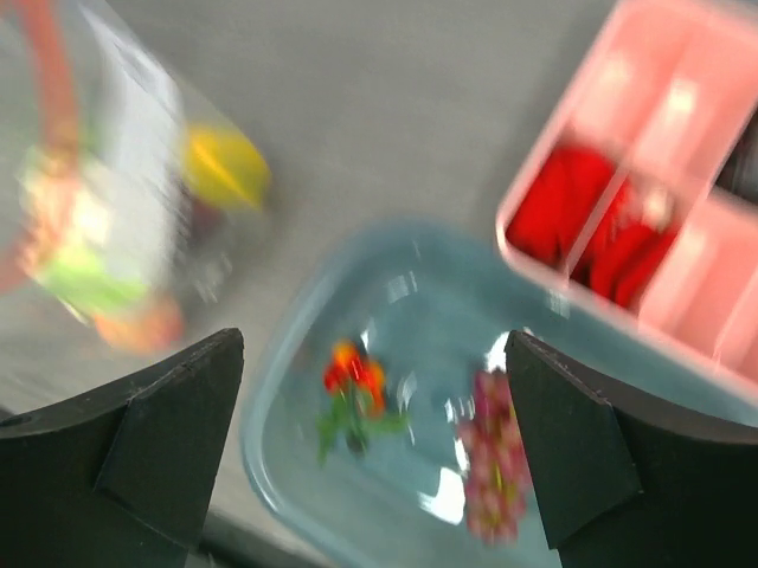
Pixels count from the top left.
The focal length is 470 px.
Prompt: How far ahead of your fingertips is the blue tray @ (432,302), counting only the way the gripper faces? Round it.
Response: 17 centimetres

Prompt: Where's the blue tray relative to the claw, left or right?
Response: right

